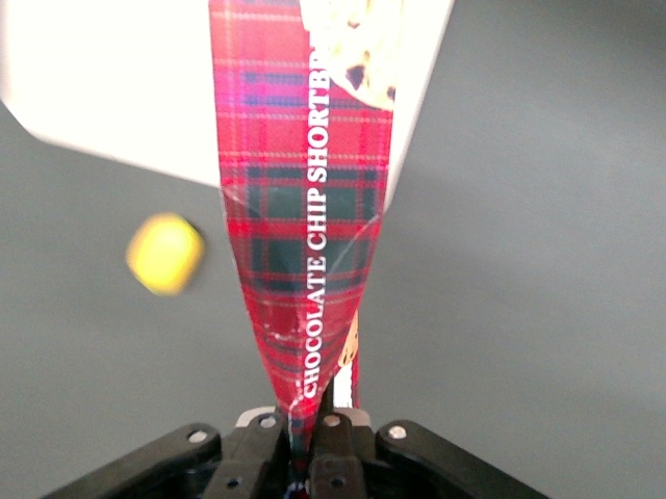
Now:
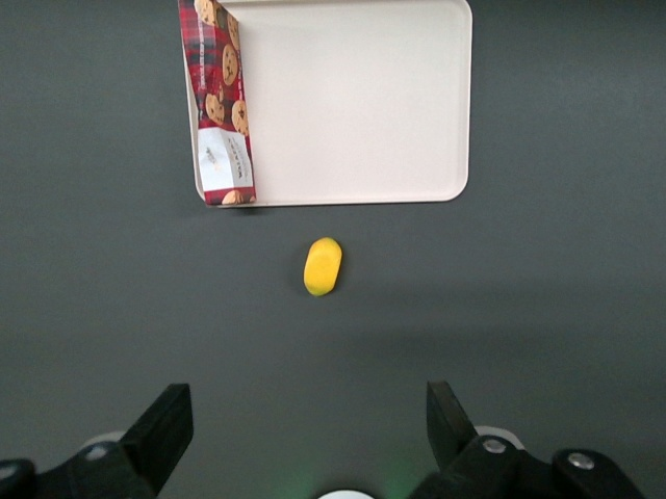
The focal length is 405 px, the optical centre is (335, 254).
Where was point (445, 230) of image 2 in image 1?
hidden
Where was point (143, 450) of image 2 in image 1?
on the gripper
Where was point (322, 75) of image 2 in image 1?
out of view
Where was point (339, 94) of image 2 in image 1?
out of view
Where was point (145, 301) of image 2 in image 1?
out of view
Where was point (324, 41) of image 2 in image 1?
out of view
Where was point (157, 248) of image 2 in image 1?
out of view
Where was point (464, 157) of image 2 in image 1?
hidden
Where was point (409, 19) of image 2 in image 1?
out of view
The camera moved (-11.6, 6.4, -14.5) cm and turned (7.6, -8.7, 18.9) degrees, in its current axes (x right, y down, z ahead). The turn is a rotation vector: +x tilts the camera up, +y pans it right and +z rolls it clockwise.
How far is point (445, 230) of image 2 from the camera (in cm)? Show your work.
Same point in image 1: hidden, so can't triangulate
Estimated depth: about 56.1 cm
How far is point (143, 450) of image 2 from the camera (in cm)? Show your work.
Same point in image 1: it moves with the camera, so can't triangulate
Estimated depth: about 11.4 cm
